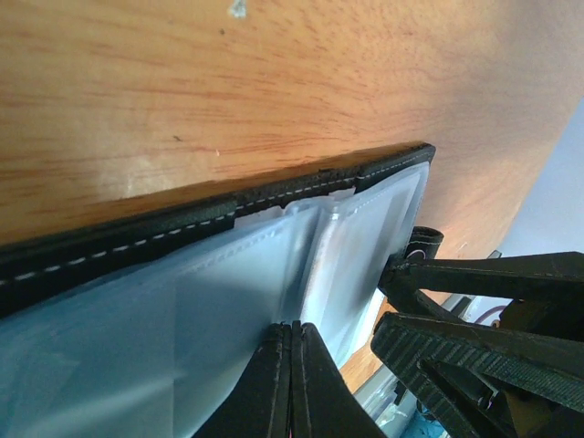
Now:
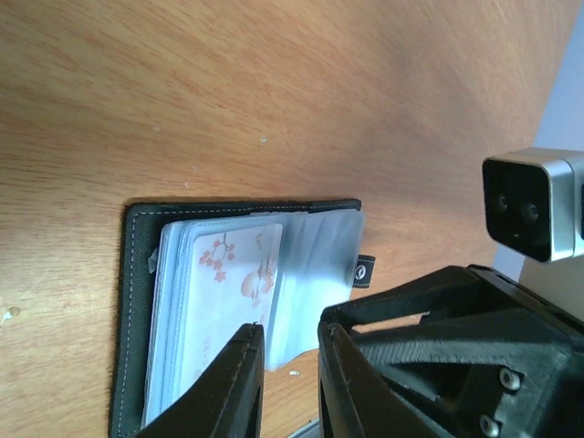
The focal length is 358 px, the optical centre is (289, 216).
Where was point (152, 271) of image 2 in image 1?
out of view
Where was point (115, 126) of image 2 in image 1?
out of view
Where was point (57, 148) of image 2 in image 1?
out of view
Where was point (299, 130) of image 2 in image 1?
out of view
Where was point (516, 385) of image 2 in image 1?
out of view
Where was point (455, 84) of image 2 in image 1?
out of view
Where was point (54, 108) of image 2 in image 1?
out of view
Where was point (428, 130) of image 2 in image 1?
out of view
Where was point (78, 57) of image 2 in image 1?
out of view
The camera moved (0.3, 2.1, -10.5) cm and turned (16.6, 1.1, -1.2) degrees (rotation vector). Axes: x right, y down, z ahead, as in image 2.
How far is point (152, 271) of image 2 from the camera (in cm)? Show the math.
In image 1: out of view, so can't triangulate
Estimated depth ≈ 13.5 cm
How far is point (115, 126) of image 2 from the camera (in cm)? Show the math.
In image 1: out of view, so can't triangulate
Estimated depth ≈ 11.6 cm
